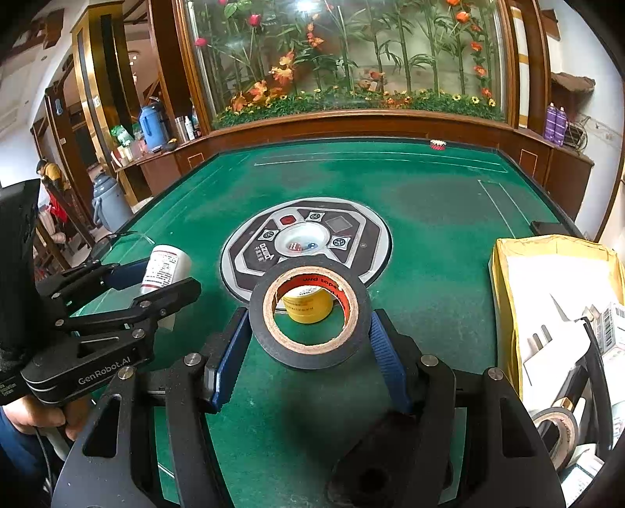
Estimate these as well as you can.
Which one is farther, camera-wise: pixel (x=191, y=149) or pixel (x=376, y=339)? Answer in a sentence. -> Pixel (x=191, y=149) is the more distant one.
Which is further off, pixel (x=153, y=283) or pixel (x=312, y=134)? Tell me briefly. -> Farther: pixel (x=312, y=134)
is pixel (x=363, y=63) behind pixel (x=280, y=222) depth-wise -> yes
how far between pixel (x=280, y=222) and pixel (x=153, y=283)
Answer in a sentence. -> I get 19.5 centimetres.
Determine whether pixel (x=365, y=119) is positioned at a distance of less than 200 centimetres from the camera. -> yes
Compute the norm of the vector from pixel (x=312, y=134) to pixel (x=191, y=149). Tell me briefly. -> Looks like 80.0 centimetres.
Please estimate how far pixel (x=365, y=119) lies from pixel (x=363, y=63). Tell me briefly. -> Around 33.8 centimetres, point to point.
